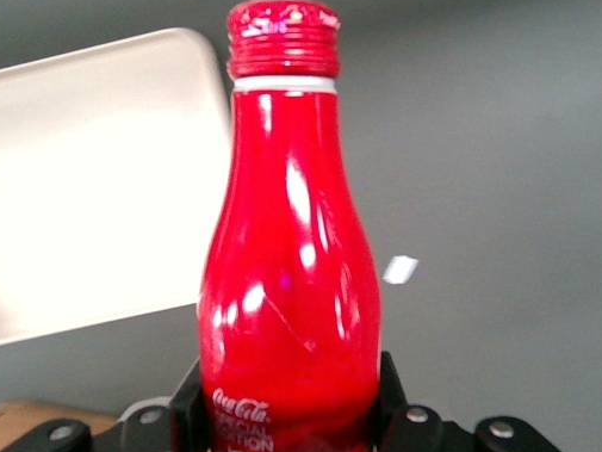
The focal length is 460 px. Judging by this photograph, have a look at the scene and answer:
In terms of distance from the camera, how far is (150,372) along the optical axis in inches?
19.83

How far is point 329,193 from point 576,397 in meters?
0.51

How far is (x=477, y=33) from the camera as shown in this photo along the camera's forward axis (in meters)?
0.43

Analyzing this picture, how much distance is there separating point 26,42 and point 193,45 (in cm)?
16.5

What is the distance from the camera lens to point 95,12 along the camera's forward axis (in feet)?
1.46

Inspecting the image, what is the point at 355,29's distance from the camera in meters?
0.44

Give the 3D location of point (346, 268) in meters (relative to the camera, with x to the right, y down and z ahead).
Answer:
(0.011, 0.011, 0.114)

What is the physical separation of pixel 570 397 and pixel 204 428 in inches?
19.48

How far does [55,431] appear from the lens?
0.337ft

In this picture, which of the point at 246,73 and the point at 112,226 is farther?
the point at 112,226

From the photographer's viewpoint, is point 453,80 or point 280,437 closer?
point 280,437

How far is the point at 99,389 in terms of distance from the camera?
510 millimetres

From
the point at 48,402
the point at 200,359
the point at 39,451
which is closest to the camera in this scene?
the point at 39,451

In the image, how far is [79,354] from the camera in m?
0.51

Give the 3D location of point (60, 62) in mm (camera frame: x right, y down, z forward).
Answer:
(-237, -161, 455)

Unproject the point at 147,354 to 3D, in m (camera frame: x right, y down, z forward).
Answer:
(-0.164, 0.138, 0.500)

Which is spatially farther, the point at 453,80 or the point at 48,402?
the point at 48,402

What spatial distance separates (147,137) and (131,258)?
125 millimetres

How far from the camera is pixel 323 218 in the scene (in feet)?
0.37

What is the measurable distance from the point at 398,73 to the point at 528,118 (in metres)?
0.14

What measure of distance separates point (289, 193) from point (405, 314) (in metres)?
0.40

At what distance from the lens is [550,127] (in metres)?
0.44

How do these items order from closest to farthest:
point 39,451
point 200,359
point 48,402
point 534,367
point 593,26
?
point 39,451 → point 200,359 → point 593,26 → point 534,367 → point 48,402
